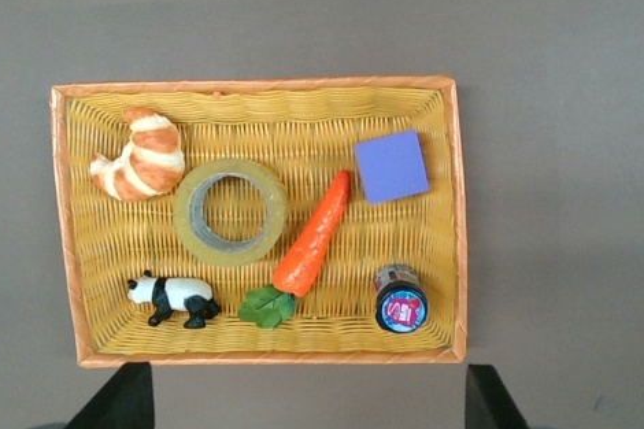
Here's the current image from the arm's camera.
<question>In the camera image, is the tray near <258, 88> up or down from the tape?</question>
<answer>up</answer>
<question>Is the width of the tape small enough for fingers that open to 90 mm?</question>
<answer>no</answer>
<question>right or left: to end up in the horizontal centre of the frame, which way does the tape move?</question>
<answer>right</answer>
